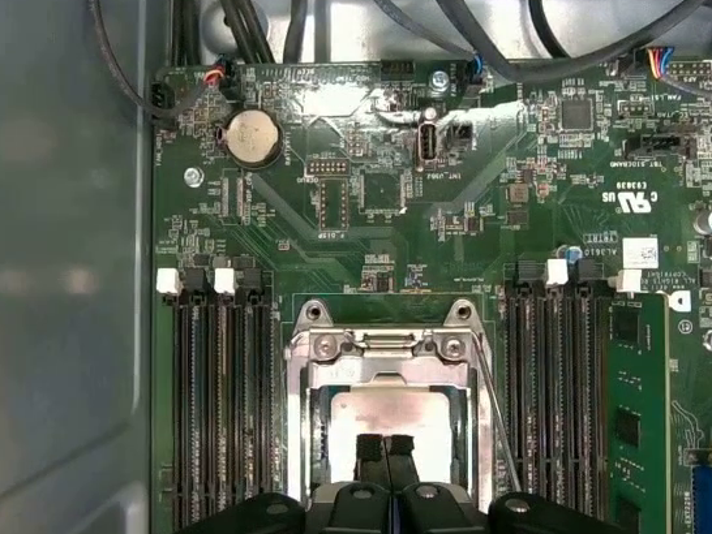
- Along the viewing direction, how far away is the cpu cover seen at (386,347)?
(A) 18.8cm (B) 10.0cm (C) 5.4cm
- A
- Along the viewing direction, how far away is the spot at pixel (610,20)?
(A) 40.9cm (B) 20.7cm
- B
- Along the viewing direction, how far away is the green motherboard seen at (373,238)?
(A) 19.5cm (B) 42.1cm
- A
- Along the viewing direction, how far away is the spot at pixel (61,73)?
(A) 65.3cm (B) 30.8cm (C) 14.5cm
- C
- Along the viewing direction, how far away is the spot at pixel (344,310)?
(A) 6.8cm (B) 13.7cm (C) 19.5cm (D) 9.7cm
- C
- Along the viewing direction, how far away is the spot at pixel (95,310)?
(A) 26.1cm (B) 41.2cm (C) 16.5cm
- C
